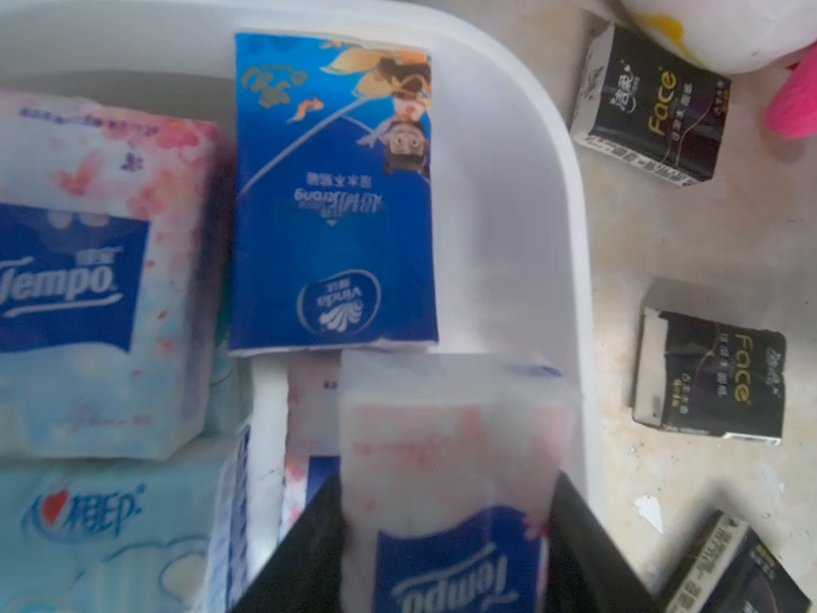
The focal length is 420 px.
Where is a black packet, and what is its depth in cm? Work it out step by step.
Location: (651, 109)
Edges: (582, 77), (721, 135)
Span in pixels = √((721 - 582)² + (135 - 77)²) = 151 px
Physical span ≈ 6.8 cm
Depth = focal length · physical span / span in pixels = 420 · 6.8 / 151 = 18.9 cm
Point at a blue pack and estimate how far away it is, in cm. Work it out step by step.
Location: (332, 102)
Edges: (334, 40), (334, 346)
Span in pixels = 346 - 40 = 306 px
Physical span ≈ 7.4 cm
Depth = focal length · physical span / span in pixels = 420 · 7.4 / 306 = 10.2 cm
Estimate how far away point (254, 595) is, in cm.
6.2
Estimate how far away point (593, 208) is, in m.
0.191
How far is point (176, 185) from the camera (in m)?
0.096
